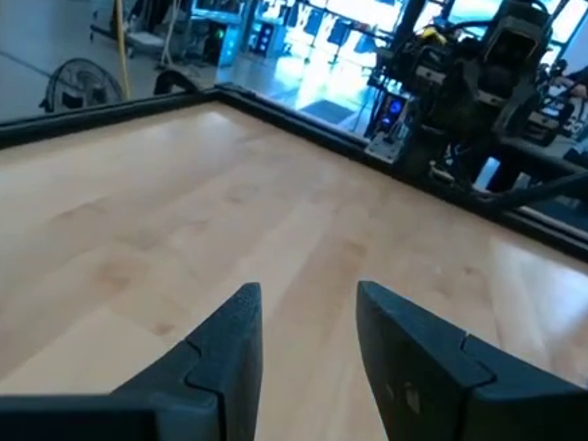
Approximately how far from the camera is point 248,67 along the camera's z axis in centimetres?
430.1

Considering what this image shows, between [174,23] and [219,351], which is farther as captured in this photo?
[174,23]

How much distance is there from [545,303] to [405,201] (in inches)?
8.61

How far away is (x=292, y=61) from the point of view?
4236 millimetres

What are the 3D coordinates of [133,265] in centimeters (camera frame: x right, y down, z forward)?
(-11.7, 3.3, 31.2)

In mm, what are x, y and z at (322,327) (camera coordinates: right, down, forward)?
(21, 80, 327)

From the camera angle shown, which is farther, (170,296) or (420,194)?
(420,194)

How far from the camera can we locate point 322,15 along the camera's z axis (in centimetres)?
399.0

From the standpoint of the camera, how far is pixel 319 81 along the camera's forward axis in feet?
13.489

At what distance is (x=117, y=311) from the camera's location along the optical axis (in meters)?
0.267

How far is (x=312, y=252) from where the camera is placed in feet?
1.381

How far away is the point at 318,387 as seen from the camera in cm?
27.3

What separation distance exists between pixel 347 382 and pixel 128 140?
368 millimetres

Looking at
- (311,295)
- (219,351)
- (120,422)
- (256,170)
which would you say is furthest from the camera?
(256,170)

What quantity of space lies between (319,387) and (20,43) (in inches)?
162.00

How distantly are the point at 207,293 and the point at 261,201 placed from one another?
186 millimetres

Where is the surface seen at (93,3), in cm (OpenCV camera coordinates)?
(-245.9, -266.5, 514.9)

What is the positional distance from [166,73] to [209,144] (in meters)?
0.210

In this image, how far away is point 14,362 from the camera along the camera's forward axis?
0.694 feet

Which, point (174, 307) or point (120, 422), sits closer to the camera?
point (120, 422)

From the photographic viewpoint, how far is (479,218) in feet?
2.214

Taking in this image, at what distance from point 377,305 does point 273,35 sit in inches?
177.51

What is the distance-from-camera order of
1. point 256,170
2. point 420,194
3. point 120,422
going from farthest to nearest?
point 420,194 > point 256,170 > point 120,422
